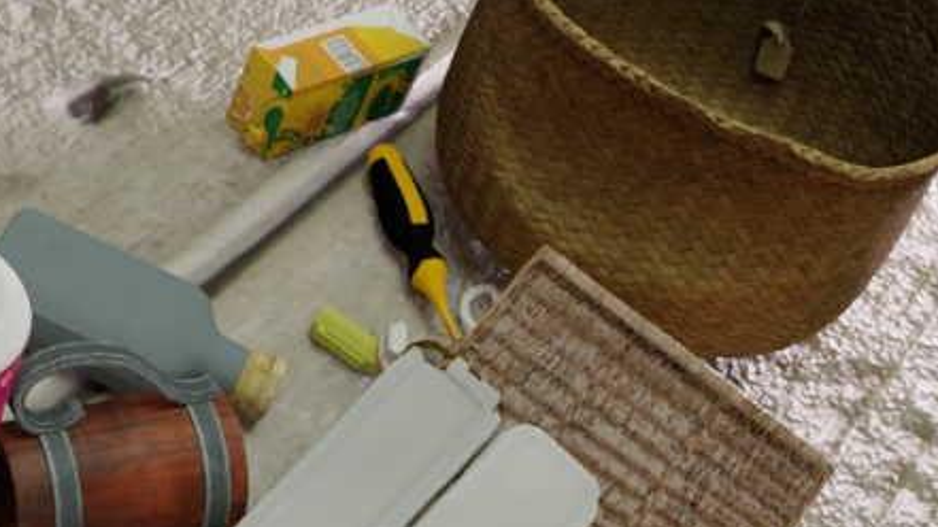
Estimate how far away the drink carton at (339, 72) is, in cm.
117.6
